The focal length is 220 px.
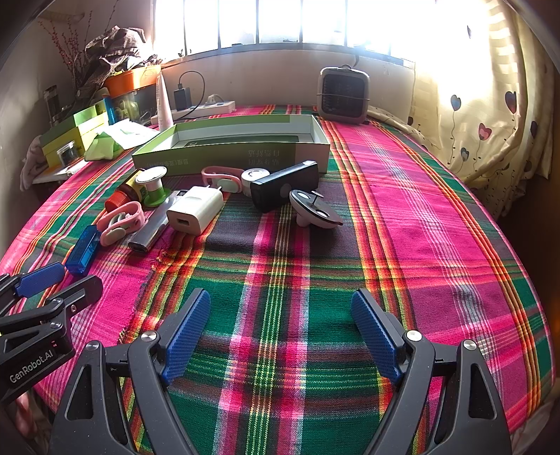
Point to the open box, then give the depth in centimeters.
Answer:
(223, 153), 22.2 centimeters

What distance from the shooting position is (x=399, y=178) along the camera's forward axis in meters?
0.240

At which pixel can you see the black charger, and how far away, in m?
(182,97), 0.501 m

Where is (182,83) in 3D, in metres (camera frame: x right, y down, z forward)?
(-0.359, -0.539, 0.614)

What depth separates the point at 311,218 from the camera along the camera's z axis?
0.149m

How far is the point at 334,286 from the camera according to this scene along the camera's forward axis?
0.418ft

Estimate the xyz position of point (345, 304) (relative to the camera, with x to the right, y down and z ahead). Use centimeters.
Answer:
(3.9, 4.5, 11.8)

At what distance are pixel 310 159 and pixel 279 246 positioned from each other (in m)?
0.120

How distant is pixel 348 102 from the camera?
411 mm

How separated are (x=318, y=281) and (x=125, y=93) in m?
0.813

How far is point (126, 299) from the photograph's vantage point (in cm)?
11.5

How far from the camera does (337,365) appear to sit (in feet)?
0.295

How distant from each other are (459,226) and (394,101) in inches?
22.35

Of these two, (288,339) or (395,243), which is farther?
(395,243)

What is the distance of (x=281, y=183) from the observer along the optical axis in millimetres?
180

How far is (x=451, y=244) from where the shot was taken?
0.153 meters

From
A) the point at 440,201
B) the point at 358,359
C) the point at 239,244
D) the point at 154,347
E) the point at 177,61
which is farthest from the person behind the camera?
the point at 177,61

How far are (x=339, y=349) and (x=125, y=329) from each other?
0.416 feet

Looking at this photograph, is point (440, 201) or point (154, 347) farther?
point (440, 201)
